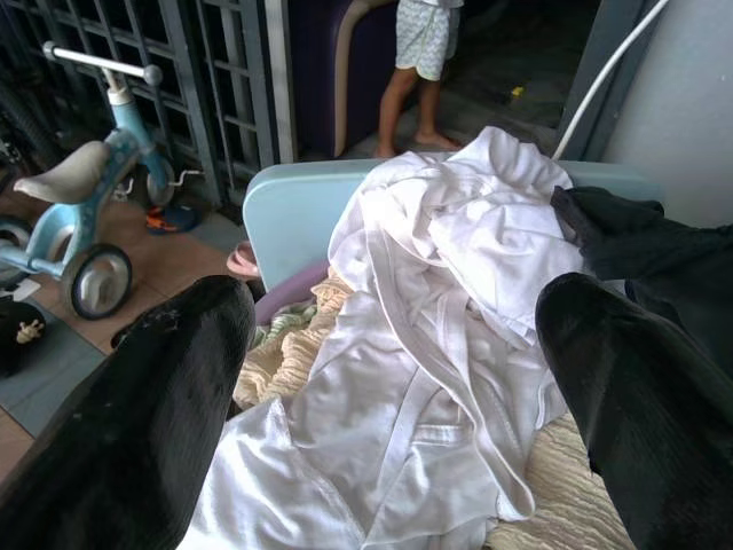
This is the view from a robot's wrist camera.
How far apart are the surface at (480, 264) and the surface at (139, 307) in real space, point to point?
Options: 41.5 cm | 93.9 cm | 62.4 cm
93.9 cm
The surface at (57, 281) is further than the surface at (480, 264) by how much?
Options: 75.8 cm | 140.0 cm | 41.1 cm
75.8 cm
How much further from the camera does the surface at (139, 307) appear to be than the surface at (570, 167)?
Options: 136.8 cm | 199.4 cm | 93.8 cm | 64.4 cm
64.4 cm
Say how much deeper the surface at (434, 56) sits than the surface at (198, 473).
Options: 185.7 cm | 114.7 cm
114.7 cm
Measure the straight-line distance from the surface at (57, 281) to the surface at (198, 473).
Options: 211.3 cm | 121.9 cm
121.9 cm
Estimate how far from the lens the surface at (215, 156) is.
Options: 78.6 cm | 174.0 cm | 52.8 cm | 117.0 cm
117.0 cm
